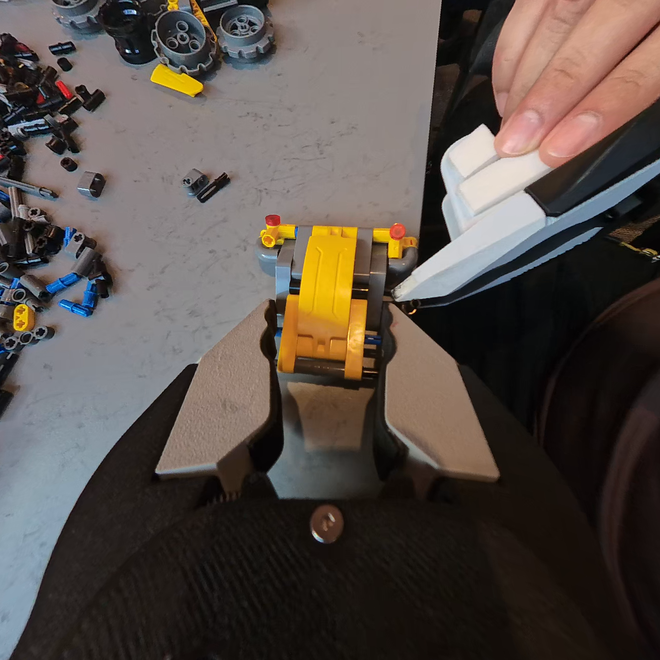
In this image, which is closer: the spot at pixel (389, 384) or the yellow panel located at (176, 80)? spot at pixel (389, 384)
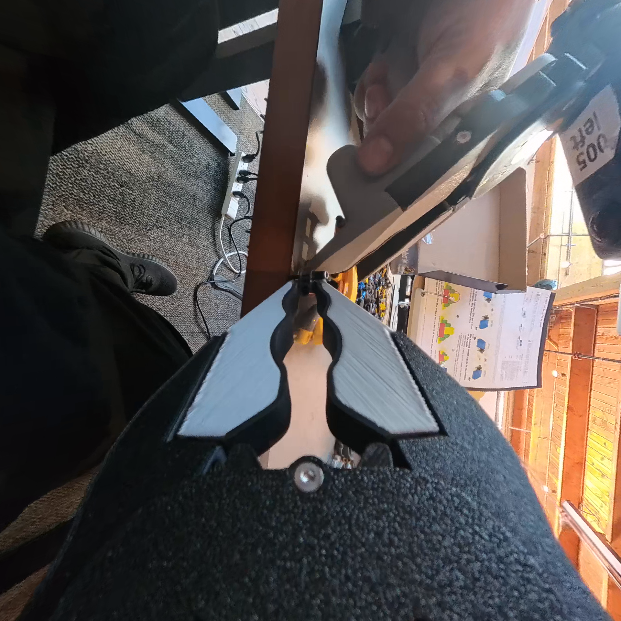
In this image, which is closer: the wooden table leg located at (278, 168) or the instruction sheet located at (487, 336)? wooden table leg
